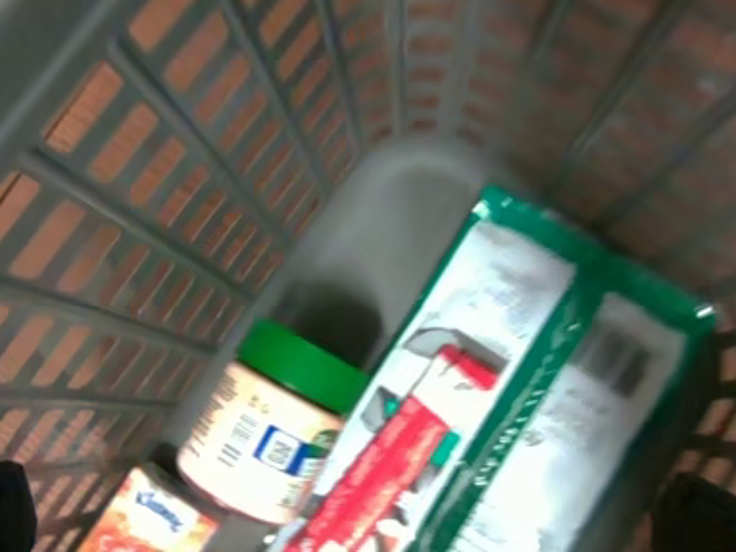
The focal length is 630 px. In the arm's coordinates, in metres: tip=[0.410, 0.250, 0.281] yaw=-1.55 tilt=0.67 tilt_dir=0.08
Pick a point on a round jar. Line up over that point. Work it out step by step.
Round jar: pixel (258, 445)
Going straight down, the gripper lands at: (371, 444)
Offset right in the image ≈ -0.050 m
Offset up in the image ≈ 0.001 m
Image right, in the arm's axes = (cos(yaw), sin(yaw)) = (cos(-1.55), sin(-1.55)) = (0.021, -1.000)
Image up, in the arm's axes = (-sin(yaw), cos(yaw)) = (1.000, 0.021)
Move = offset right × image right + offset up × image up = -0.050 × (0.021, -1.000) + 0.001 × (1.000, 0.021) = (0.000, 0.050) m
Goal = tip + move = (0.410, 0.250) + (0.000, 0.050) = (0.410, 0.300) m
Length of the move = √(0.000² + 0.050²) = 0.050 m
Lined up to begin with (within 0.02 m)? 0.050 ≥ 0.02, so no
